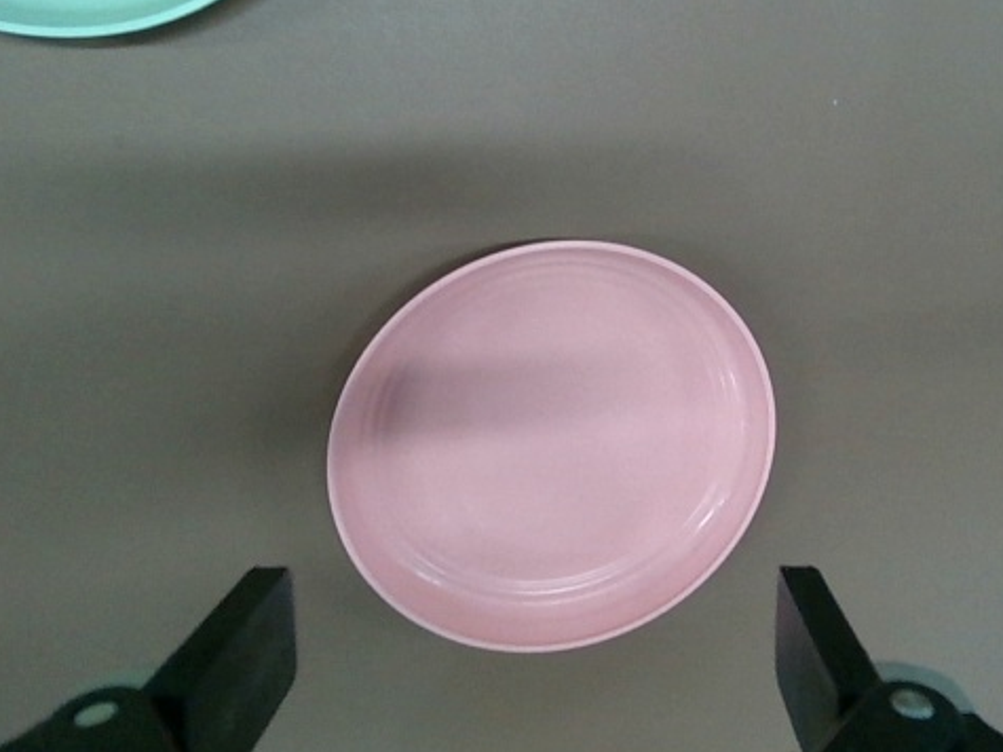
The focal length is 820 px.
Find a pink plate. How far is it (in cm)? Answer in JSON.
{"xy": [552, 436], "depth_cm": 37.8}
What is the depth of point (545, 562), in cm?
39.5
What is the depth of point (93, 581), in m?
0.350
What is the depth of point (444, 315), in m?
0.347
